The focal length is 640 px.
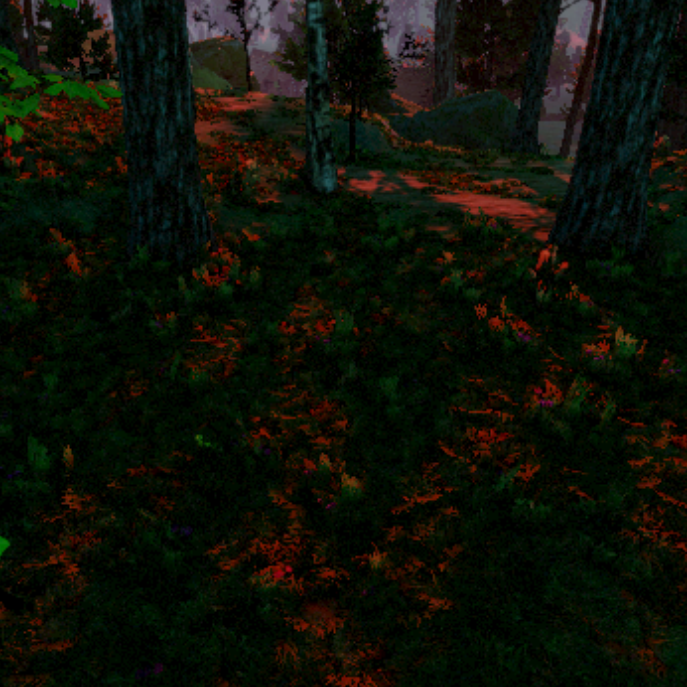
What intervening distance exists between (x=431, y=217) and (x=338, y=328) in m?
5.44

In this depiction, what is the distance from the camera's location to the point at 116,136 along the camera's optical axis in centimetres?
1373

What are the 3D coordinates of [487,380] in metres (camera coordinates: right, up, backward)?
(1.42, -0.37, -6.43)

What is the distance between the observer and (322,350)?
22.9 ft

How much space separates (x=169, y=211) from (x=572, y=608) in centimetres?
706

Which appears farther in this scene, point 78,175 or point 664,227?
point 78,175

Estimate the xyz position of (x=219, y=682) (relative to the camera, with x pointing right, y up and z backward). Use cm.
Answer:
(-71, -192, -354)

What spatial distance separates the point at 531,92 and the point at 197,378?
67.4 ft

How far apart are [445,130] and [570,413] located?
30908mm

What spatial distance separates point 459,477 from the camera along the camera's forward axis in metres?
5.19

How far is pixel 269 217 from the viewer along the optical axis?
1187 centimetres

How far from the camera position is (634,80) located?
8.51m

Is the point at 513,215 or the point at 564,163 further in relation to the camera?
the point at 564,163

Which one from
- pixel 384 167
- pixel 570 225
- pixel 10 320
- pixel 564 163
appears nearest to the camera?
pixel 10 320

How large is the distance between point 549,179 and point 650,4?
8.68 metres

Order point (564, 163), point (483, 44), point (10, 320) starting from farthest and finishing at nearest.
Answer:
point (483, 44)
point (564, 163)
point (10, 320)

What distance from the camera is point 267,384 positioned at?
6.44 metres

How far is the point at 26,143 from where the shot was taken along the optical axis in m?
11.5

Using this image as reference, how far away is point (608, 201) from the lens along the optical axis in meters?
9.15

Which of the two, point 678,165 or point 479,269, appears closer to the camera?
point 479,269

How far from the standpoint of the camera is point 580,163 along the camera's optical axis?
928 cm

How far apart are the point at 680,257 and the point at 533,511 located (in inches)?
256

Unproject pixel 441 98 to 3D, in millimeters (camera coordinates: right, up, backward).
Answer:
(6574, 16630, -43931)
